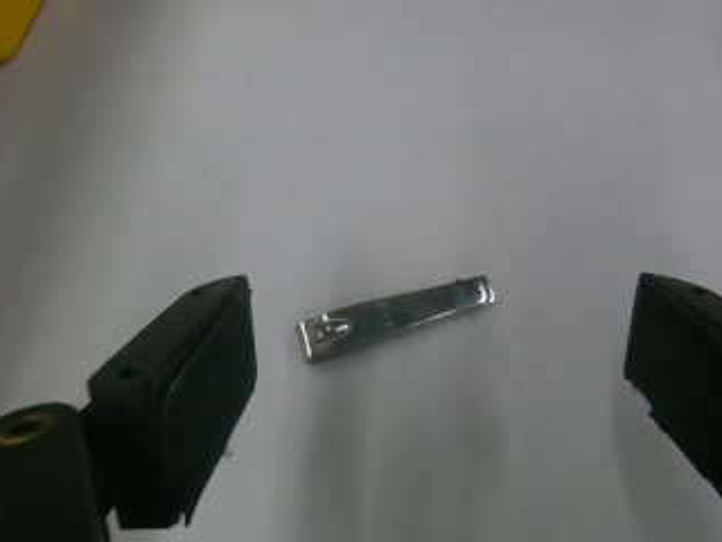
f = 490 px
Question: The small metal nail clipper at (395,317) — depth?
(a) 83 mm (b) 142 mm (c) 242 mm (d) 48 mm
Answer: (b)

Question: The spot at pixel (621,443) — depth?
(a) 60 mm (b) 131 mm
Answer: (b)

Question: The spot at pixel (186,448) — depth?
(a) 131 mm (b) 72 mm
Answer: (b)

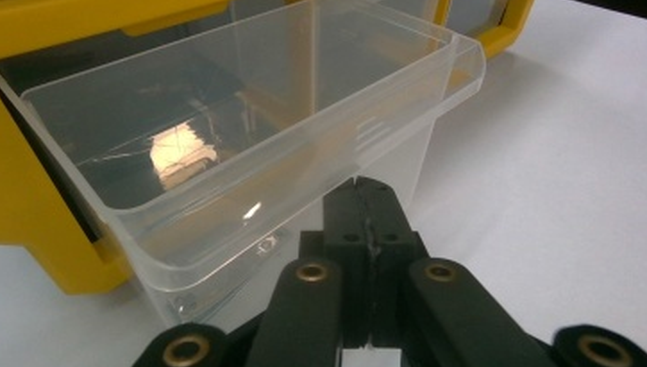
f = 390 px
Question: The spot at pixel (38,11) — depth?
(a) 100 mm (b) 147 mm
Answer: (a)

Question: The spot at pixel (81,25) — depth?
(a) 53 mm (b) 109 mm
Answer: (b)

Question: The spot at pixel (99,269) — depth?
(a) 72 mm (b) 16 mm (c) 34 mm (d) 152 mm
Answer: (d)

